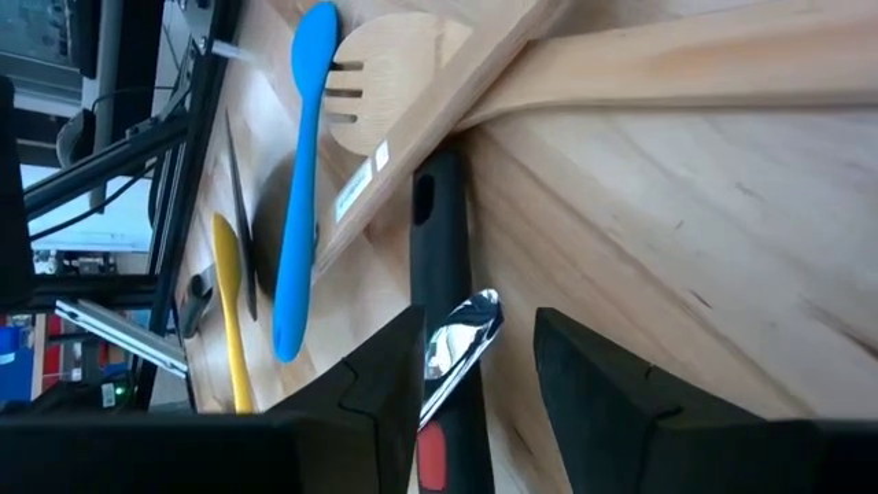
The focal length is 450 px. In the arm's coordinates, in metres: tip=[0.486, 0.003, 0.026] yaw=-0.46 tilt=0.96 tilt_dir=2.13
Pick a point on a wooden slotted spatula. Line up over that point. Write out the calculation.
Wooden slotted spatula: at (782, 54)
Going straight down, the gripper lands at: (564, 318)
Gap right in the image ≈ 0.056 m
Gap up in the image ≈ 0.056 m
Image right, in the arm's axes = (cos(yaw), sin(yaw)) = (cos(-0.46), sin(-0.46)) = (0.896, -0.444)
Image up, in the arm's axes = (-sin(yaw), cos(yaw)) = (0.444, 0.896)
Move = gap right * image right + gap up * image up = 0.056 * (0.896, -0.444) + 0.056 * (0.444, 0.896) = (0.075, 0.025) m
Goal = tip + move = (0.486, 0.003) + (0.075, 0.025) = (0.561, 0.028) m
Length of the move = sqrt(0.075^2 + 0.025^2) = 0.079 m
Lined up before the move (within 0.02 m)? 0.079 >= 0.02, so no
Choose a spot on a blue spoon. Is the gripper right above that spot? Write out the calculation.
Blue spoon: at (316, 40)
Going straight down, the gripper lands at: (564, 318)
Gap right in the image ≈ -0.143 m
Gap up in the image ≈ 0.141 m
Image right, in the arm's axes = (cos(yaw), sin(yaw)) = (cos(-0.46), sin(-0.46)) = (0.896, -0.444)
Image up, in the arm's axes = (-sin(yaw), cos(yaw)) = (0.444, 0.896)
Move = gap right * image right + gap up * image up = -0.143 * (0.896, -0.444) + 0.141 * (0.444, 0.896) = (-0.066, 0.190) m
Goal = tip + move = (0.486, 0.003) + (-0.066, 0.190) = (0.420, 0.193) m
Length of the move = sqrt((-0.066)^2 + 0.190^2) = 0.201 m
Lined up (within 0.02 m)? 0.201 >= 0.02, so no
